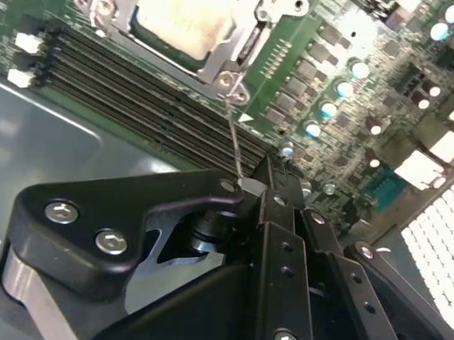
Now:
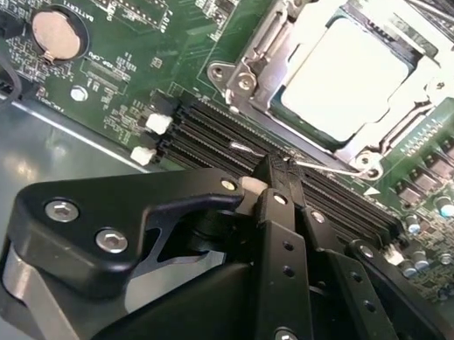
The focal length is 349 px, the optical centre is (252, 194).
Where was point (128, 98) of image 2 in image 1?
[8, 28]
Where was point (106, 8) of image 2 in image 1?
out of view
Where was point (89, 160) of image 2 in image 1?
out of view
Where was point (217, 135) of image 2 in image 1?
[94, 63]
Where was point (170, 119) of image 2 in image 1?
[40, 40]
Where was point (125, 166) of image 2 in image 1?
[11, 95]
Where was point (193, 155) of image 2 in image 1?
[75, 84]
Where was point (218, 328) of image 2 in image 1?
on the gripper
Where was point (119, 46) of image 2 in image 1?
out of view
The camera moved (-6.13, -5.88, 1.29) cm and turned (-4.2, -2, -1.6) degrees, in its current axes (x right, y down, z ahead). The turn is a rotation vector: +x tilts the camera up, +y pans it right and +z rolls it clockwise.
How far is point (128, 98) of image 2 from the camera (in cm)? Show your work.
In image 1: (8, 28)
Lens distortion: too large to triangulate
Depth ≈ 16.7 cm
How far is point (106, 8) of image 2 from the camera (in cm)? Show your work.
In image 1: out of view, so can't triangulate
Depth ≈ 14.3 cm
